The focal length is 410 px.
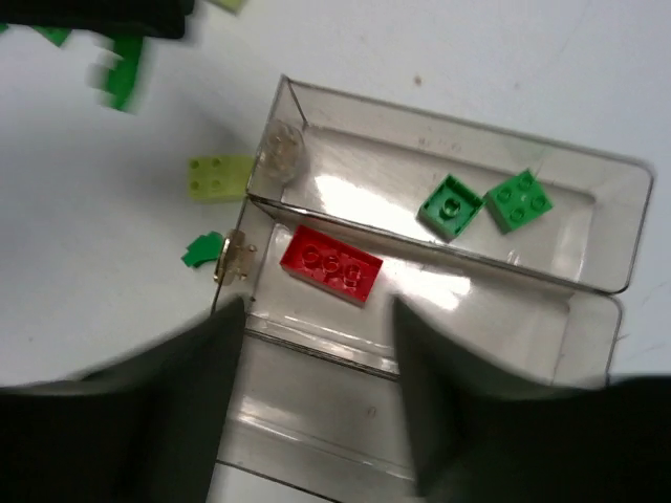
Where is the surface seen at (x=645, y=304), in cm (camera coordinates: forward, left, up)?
(28.0, -21.3, -3.2)

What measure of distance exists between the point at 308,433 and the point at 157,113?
0.913ft

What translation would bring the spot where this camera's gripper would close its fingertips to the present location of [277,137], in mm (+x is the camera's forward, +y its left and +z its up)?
(115, 31, 94)

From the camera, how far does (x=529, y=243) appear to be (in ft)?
0.956

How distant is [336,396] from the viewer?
29.7cm

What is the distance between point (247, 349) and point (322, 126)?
0.587ft

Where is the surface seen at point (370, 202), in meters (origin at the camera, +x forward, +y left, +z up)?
(0.307, -0.026, 0.041)

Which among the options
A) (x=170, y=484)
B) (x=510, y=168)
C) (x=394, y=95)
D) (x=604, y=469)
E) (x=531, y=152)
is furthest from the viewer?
(x=394, y=95)

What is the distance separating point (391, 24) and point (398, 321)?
0.908 ft

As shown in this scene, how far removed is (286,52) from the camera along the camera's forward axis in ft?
1.069

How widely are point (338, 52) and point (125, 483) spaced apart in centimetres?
32.4

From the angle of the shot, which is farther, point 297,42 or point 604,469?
point 297,42

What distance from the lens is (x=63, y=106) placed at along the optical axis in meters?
0.345

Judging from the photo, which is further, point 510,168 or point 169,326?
point 169,326

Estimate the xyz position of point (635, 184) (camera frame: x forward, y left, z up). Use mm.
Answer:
(240, -177, 43)

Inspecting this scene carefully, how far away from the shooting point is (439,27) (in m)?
0.314

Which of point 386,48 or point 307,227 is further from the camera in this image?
point 386,48

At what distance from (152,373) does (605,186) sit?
299 millimetres

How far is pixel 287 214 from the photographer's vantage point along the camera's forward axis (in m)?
0.272

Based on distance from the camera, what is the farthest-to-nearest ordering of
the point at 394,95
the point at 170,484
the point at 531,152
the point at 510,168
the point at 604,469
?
the point at 394,95, the point at 510,168, the point at 531,152, the point at 170,484, the point at 604,469

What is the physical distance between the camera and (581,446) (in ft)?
0.136

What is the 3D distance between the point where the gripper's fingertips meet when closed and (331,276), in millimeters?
134

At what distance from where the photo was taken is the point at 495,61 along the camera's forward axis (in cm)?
30.7

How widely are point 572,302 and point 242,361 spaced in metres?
0.239

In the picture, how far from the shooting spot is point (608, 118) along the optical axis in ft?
0.964

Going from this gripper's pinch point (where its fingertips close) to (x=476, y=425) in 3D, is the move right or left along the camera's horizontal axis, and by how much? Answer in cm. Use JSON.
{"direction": "right", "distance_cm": 2.7}

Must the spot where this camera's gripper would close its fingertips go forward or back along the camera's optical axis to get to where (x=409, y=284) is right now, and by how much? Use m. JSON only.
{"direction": "forward", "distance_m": 0.149}
